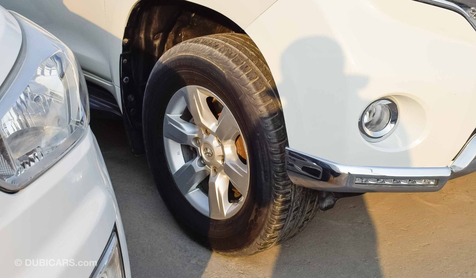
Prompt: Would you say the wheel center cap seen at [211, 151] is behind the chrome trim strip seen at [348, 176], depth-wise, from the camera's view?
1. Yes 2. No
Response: 1. Yes

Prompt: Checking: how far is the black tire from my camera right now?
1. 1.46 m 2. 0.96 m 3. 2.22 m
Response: 3. 2.22 m

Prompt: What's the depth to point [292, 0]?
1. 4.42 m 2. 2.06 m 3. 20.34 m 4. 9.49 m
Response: 2. 2.06 m

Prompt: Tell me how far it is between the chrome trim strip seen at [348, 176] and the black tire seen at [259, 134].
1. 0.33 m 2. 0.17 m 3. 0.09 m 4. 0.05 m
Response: 1. 0.33 m

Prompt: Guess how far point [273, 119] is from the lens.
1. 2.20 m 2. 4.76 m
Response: 1. 2.20 m

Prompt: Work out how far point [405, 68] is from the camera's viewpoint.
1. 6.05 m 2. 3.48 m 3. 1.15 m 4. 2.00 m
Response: 4. 2.00 m

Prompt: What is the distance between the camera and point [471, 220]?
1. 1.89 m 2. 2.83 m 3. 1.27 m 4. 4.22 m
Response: 2. 2.83 m

